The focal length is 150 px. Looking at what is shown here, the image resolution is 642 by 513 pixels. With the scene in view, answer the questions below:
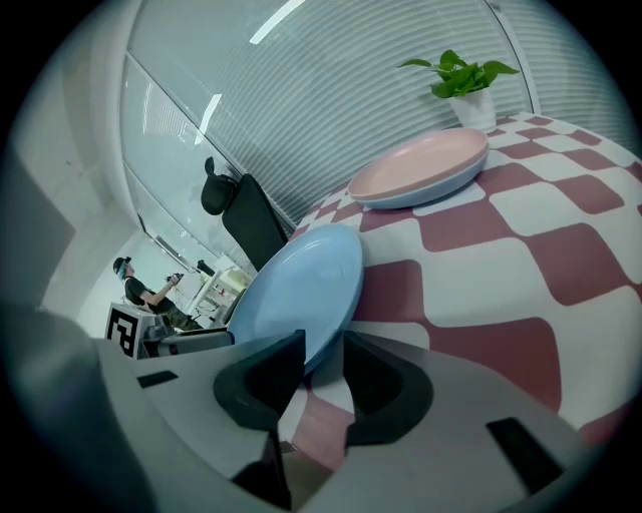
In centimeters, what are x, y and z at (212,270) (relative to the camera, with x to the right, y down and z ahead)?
(-116.7, 14.9, 139.8)

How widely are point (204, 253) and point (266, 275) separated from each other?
165.8 cm

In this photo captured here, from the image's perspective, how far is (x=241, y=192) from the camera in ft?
1.710

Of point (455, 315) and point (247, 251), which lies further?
point (247, 251)

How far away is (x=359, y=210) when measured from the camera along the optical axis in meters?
0.288

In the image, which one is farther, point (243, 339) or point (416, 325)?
point (243, 339)

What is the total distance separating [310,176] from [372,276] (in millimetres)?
536

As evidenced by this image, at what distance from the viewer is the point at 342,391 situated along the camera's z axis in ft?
0.311

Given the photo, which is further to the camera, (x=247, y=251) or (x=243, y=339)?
(x=247, y=251)

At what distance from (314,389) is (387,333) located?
0.081m

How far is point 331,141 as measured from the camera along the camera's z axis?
0.443 meters

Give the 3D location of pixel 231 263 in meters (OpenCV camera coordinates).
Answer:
(-0.637, 0.050, 0.968)

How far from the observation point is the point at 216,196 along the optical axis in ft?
1.870

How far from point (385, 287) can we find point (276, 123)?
0.626 metres

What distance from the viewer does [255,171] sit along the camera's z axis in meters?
0.606

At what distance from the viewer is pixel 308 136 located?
0.448 meters

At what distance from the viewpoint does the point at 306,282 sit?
21.4 centimetres
